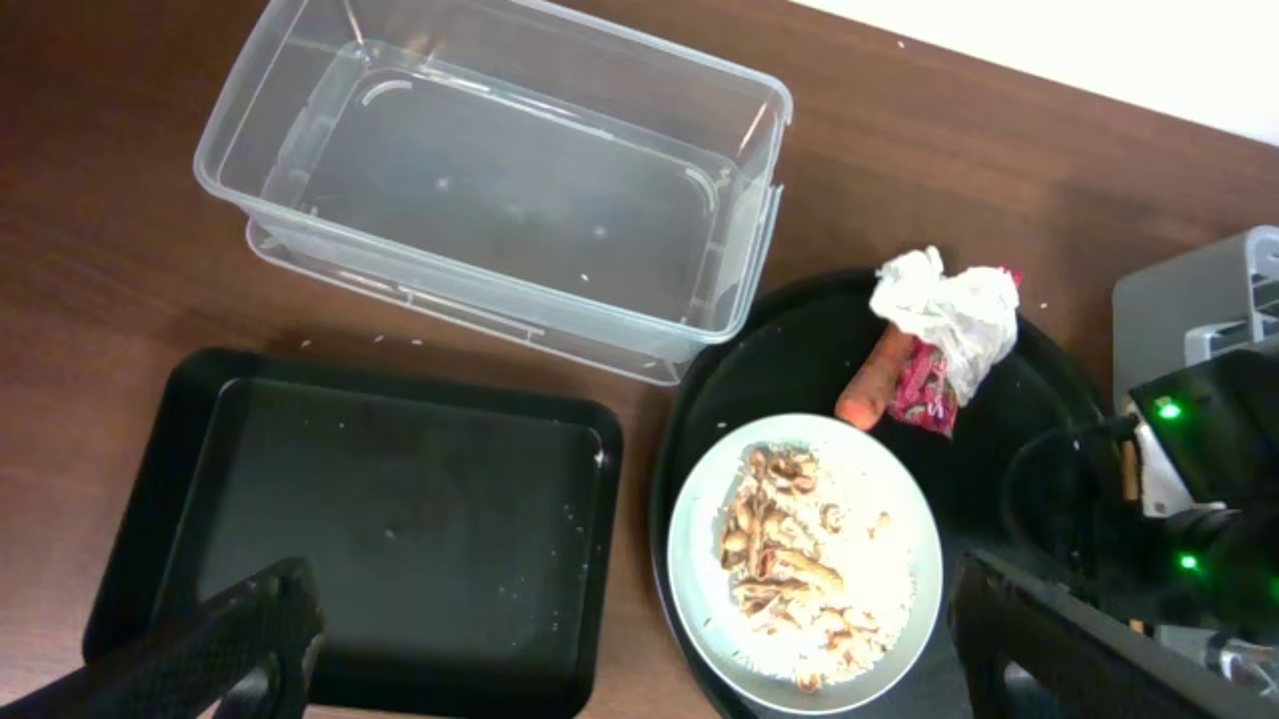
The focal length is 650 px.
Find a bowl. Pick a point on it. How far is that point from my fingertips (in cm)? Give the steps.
Where the fingertips would meet: pixel (634, 590), depth: about 9.5 cm
Bowl: pixel (846, 448), depth: about 44.8 cm
Ahead = object depth - fingertip depth = 44.8 - 9.5 = 35.3 cm
Right of the fingertips: about 14.3 cm
Down from the fingertips: about 2.7 cm
Distance = sqrt(ahead^2 + right^2 + down^2) = sqrt(35.3^2 + 14.3^2 + 2.7^2) = 38.2 cm
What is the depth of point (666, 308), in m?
0.475
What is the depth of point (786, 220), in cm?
51.3
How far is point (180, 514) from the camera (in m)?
0.389
